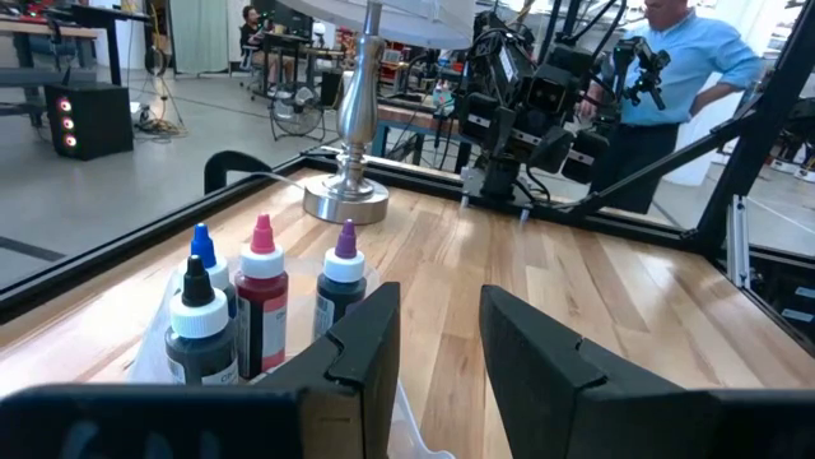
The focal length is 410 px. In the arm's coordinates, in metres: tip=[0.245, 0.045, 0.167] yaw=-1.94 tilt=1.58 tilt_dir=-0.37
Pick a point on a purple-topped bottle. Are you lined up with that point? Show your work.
Purple-topped bottle: at (340, 281)
Going straight down, the gripper lands: below the picture
Offset right in the picture: about -0.046 m
Offset up in the picture: about 0.152 m
Picture right, in the arm's axes = (cos(yaw), sin(yaw)) = (cos(-1.94), sin(-1.94)) = (-0.361, -0.933)
Picture up, in the arm's axes = (-sin(yaw), cos(yaw)) = (0.933, -0.361)
Move = offset right * picture right + offset up * picture up = -0.046 * (-0.361, -0.933) + 0.152 * (0.933, -0.361) = (0.158, -0.012) m
Goal = tip + move = (0.245, 0.045) + (0.158, -0.012) = (0.403, 0.033) m
Distance to move = sqrt(0.158^2 + (-0.012)^2) = 0.158 m
Lined up (within 0.02 m)? 0.158 >= 0.02, so no
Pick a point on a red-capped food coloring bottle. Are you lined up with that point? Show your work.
Red-capped food coloring bottle: at (261, 278)
Going straight down, the gripper lands: below the picture
Offset right in the picture: about -0.094 m
Offset up in the picture: about 0.141 m
Picture right, in the arm's axes = (cos(yaw), sin(yaw)) = (cos(-1.94), sin(-1.94)) = (-0.361, -0.933)
Picture up, in the arm's axes = (-sin(yaw), cos(yaw)) = (0.933, -0.361)
Move = offset right * picture right + offset up * picture up = -0.094 * (-0.361, -0.933) + 0.141 * (0.933, -0.361) = (0.165, 0.037) m
Goal = tip + move = (0.245, 0.045) + (0.165, 0.037) = (0.410, 0.082) m
Distance to move = sqrt(0.165^2 + 0.037^2) = 0.169 m
Lined up (within 0.02 m)? 0.169 >= 0.02, so no
